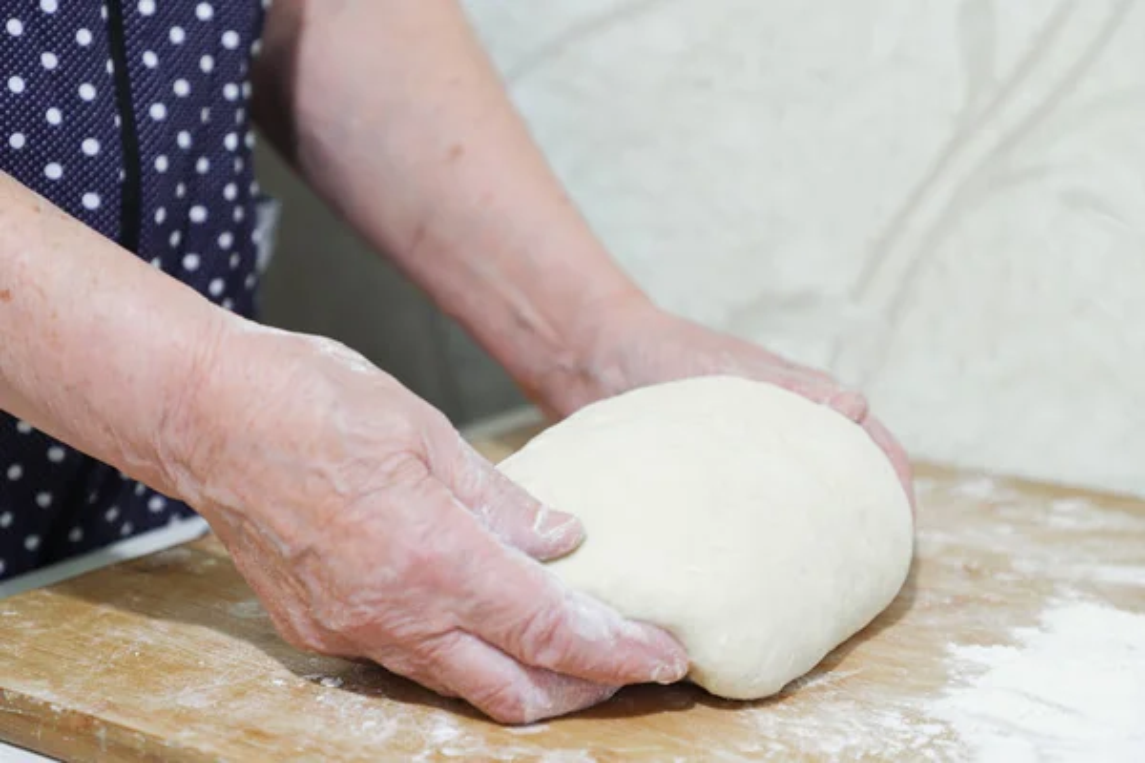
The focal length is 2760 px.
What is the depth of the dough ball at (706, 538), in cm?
97.0
